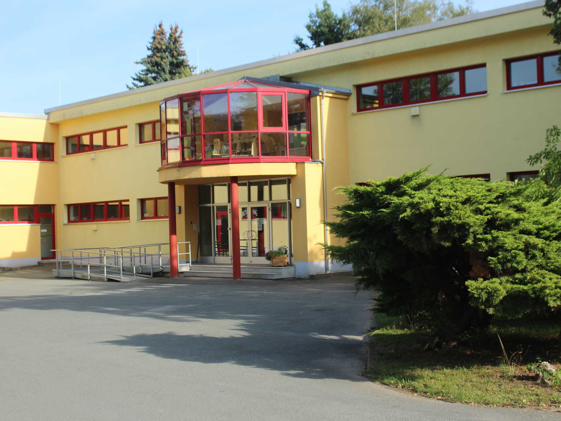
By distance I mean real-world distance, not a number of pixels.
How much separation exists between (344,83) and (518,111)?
6.10 meters

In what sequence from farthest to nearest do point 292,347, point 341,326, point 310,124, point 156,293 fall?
point 310,124 → point 156,293 → point 341,326 → point 292,347

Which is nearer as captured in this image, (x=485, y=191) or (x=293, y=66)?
(x=485, y=191)

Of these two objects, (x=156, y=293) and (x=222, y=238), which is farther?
(x=222, y=238)

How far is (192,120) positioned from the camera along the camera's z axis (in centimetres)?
1929

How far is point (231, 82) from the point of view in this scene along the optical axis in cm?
2093

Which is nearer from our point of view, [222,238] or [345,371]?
[345,371]

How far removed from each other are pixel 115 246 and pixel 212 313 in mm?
15640

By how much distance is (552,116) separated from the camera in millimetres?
16069

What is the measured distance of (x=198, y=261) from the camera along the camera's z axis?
22758 mm

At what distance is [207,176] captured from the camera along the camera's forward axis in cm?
1883

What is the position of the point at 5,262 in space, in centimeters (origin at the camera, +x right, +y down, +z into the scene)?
(-1279, 244, 2772)

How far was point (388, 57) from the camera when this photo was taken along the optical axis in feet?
62.8

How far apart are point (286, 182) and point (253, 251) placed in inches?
107

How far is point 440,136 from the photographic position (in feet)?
59.4

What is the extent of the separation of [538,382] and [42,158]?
27673mm

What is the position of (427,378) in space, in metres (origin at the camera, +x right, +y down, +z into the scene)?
(1.65, 1.88, 6.62)

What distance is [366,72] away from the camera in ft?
65.1

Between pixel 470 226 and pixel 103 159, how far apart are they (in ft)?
77.6

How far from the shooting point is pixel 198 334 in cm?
985

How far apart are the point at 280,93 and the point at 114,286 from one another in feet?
27.0

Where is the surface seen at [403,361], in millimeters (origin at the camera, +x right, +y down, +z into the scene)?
(1546, 1905, 7447)

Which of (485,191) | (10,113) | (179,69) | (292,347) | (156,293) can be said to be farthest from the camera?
(179,69)
